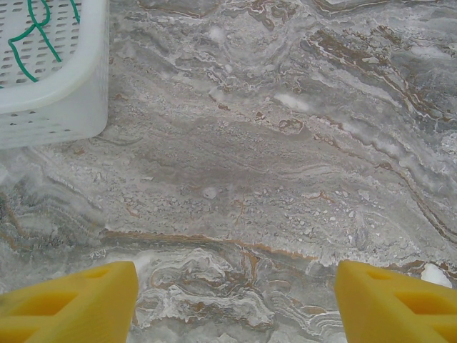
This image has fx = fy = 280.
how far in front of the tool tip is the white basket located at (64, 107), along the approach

0.099m

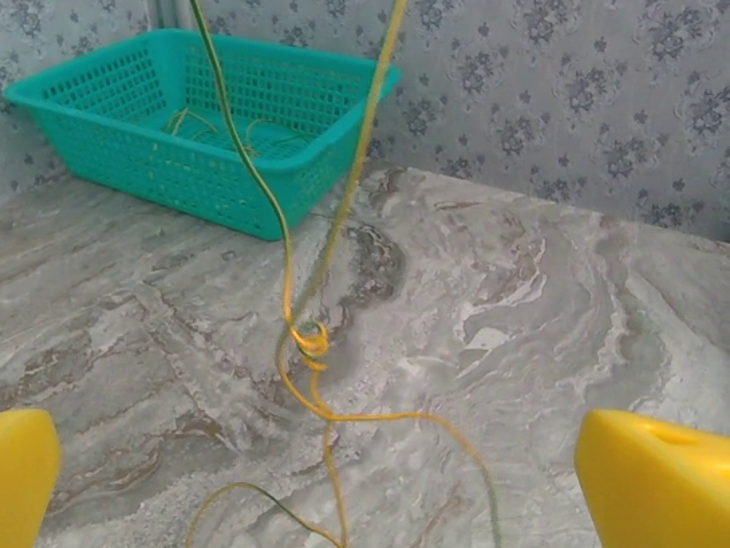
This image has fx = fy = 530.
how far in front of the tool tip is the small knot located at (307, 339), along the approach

0.261m

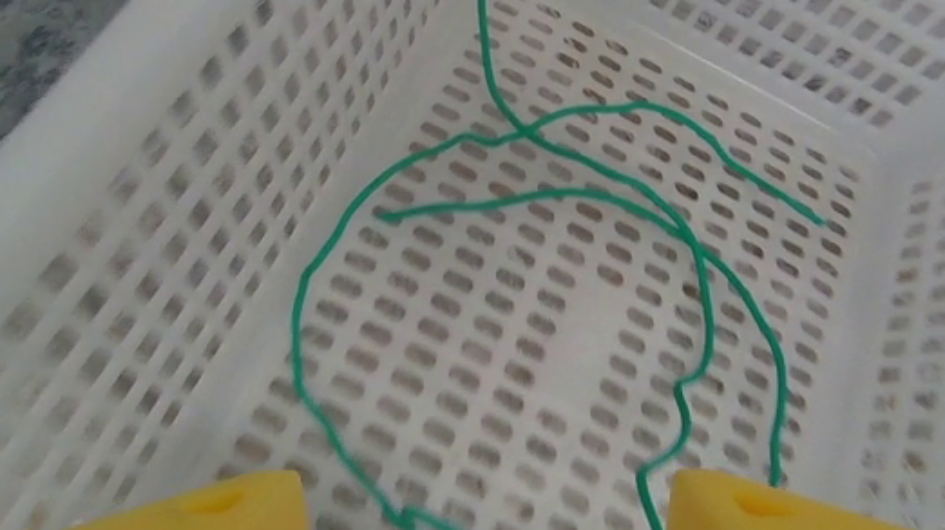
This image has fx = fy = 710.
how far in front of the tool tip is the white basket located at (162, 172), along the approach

0.074m

